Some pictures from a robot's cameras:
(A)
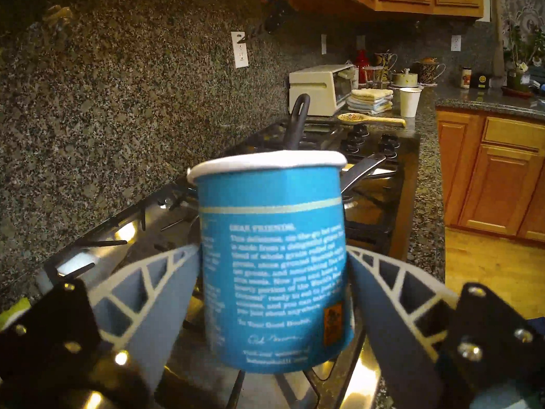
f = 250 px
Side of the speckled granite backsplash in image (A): left.
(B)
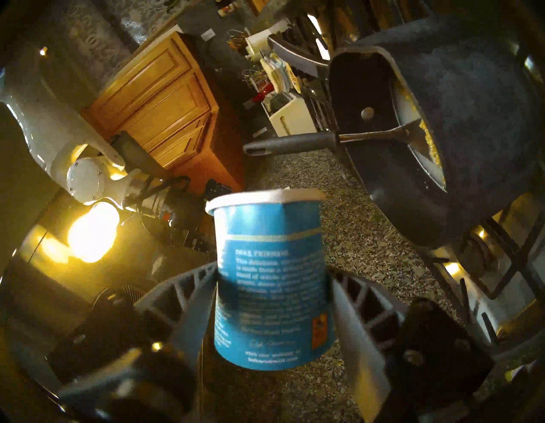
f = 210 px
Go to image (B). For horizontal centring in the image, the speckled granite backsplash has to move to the left.
